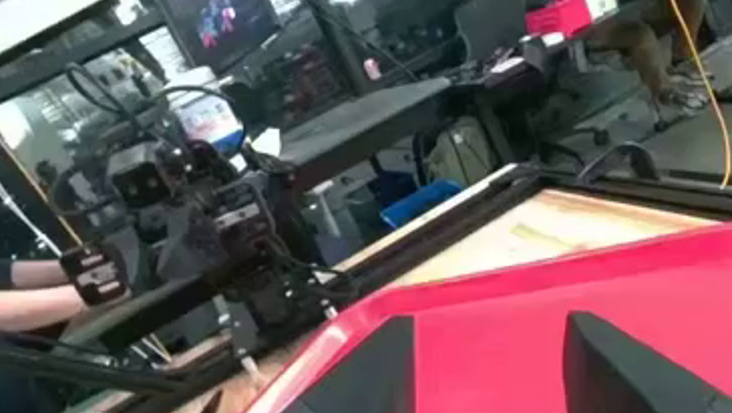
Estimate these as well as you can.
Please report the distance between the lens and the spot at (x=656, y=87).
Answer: Approx. 10.8 feet.
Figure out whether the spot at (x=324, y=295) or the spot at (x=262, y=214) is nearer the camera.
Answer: The spot at (x=262, y=214).
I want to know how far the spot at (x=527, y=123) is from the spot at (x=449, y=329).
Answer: Approx. 9.7 feet.
